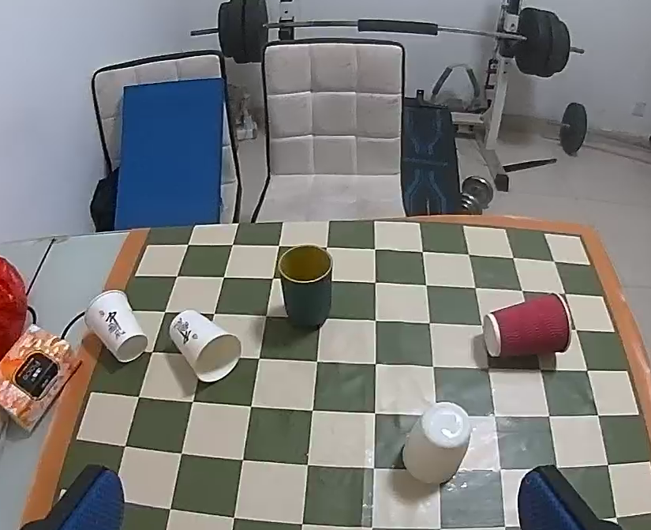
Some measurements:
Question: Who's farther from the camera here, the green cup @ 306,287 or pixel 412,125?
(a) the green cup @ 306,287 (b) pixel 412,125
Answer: (b)

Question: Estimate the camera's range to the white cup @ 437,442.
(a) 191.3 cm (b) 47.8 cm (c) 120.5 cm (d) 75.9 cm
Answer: (b)

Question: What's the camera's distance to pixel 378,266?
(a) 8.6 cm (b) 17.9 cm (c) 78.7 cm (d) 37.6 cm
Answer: (c)

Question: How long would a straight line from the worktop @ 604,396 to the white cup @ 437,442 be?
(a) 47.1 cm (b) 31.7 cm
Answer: (b)

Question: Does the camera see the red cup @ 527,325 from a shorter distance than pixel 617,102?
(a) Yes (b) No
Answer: (a)

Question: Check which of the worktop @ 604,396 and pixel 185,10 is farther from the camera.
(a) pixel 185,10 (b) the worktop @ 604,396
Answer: (a)

